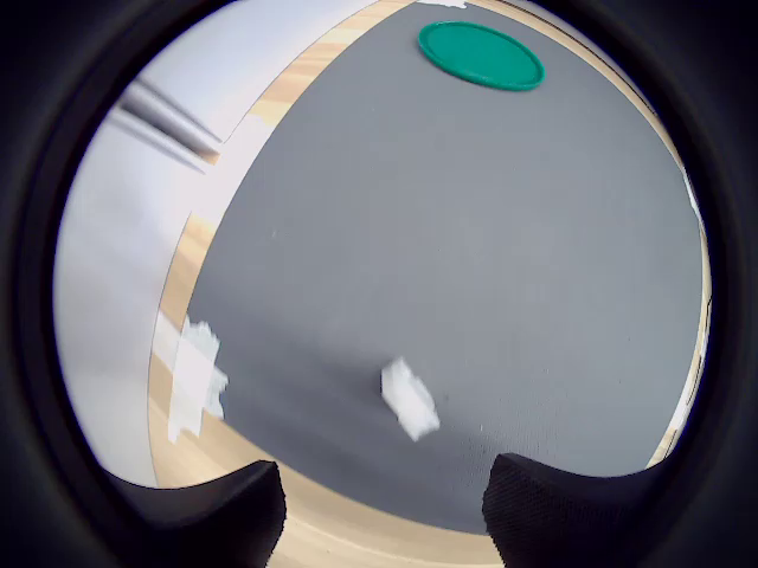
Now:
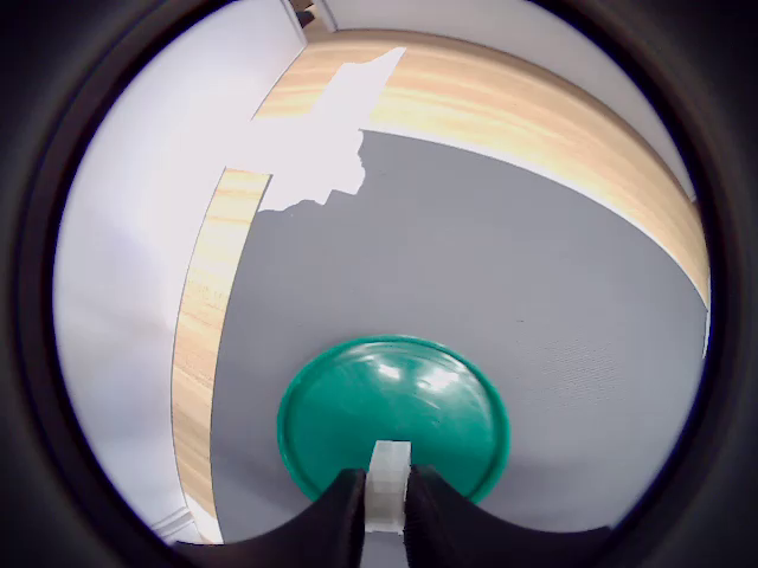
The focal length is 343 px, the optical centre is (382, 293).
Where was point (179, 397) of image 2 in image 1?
[326, 39]
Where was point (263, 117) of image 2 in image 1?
out of view
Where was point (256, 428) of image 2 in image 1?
[397, 39]
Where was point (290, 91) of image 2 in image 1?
out of view
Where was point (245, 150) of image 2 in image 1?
out of view
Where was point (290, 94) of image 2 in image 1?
out of view
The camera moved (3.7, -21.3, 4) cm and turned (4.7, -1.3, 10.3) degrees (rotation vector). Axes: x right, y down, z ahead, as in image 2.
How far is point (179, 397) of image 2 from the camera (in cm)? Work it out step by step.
Match in image 1: (326, 39)
Lens distortion: too large to triangulate
Depth by eye ≈ 12.9 cm
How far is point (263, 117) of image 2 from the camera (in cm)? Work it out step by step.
Match in image 1: out of view, so can't triangulate
Depth by eye ≈ 13.8 cm
